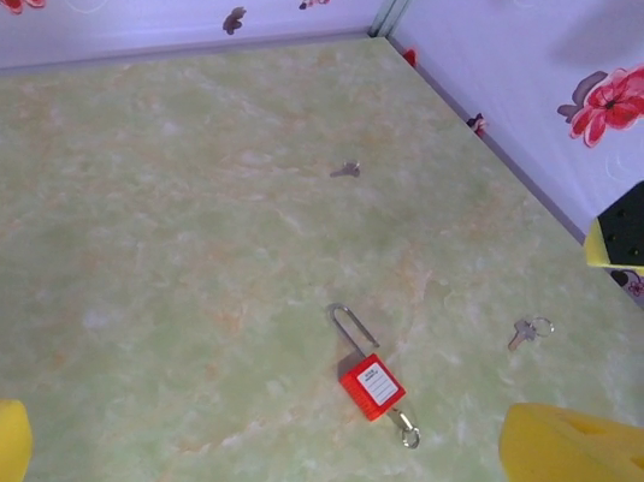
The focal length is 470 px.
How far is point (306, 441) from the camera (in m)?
0.390
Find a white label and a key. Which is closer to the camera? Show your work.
White label: pixel (374, 380), depth ≈ 41.6 cm
Key: pixel (525, 329), depth ≈ 53.2 cm
Depths: 41.6 < 53.2
Closer to the camera: white label
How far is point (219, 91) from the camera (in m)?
0.604
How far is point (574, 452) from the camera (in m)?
0.071
